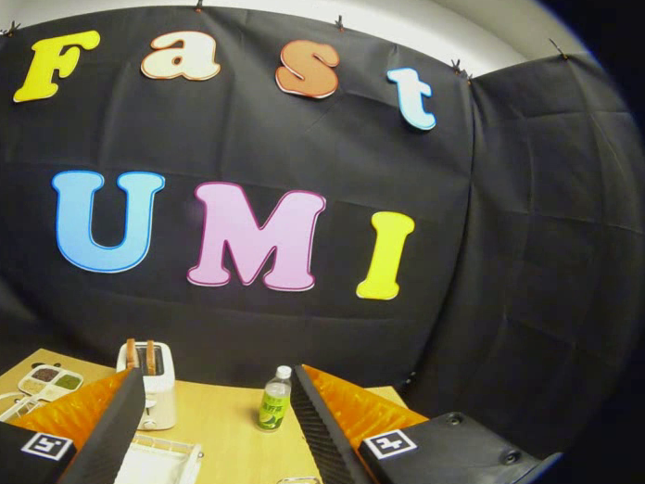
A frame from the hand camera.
What's the distance to the small bottle near (274, 401) from the camera position? Answer in cm. Answer in a sentence. Its depth is about 55.5 cm.
Distance between the wooden table near (229, 451) and pixel (413, 163) please
Answer in cm. Answer in a sentence. My estimate is 105.0 cm.
If I'm looking through this camera, how far away is pixel (412, 405)? Answer in cm. Tell me briefly. Maybe 105.0 cm.
Estimate how far the white divided dish near (49, 380) lies from the small bottle near (274, 401) in the physical scene. Answer in cm. Tell me briefly. Around 60.1 cm, point to point.
Need the camera-distance difference: pixel (413, 163) minus the wooden table near (229, 451). Answer in cm. Tell me briefly. Estimated 48.6 cm.
Determine whether the white toaster near (153, 378) or pixel (233, 350) is closer to the camera. Answer in a sentence. The white toaster near (153, 378) is the nearer one.
